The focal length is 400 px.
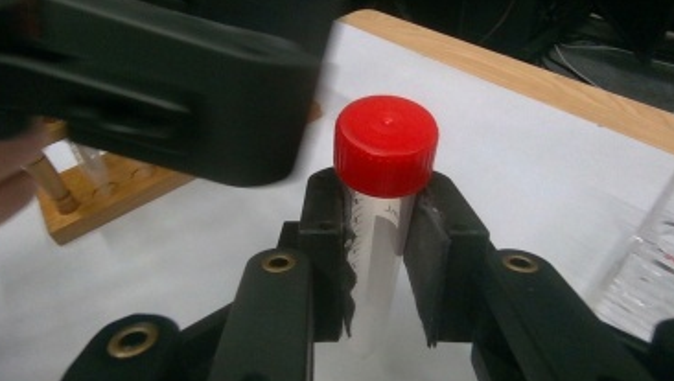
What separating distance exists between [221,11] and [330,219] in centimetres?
7.6

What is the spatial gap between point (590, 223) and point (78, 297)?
0.347 m

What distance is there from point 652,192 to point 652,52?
1.418 meters

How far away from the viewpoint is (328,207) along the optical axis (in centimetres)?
7.5

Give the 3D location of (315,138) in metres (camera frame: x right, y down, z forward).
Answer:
(-0.019, -0.047, 0.364)

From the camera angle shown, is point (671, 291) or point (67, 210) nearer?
point (671, 291)

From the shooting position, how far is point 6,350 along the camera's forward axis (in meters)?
0.239

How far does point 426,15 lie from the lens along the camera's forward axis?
147.6 cm

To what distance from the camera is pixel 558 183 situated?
11.96 inches

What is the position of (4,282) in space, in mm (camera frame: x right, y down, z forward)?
(-228, 63, 274)

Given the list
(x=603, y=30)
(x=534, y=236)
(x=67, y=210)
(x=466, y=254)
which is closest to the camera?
(x=466, y=254)

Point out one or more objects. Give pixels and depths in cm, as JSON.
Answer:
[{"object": "red-capped tube", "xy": [385, 208], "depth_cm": 7.4}]

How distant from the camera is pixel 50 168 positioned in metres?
0.272

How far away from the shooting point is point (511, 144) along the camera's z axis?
33.8 cm

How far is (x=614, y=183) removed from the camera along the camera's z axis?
0.983 ft

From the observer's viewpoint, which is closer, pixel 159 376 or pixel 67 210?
pixel 159 376

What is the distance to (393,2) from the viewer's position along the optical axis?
148.7cm
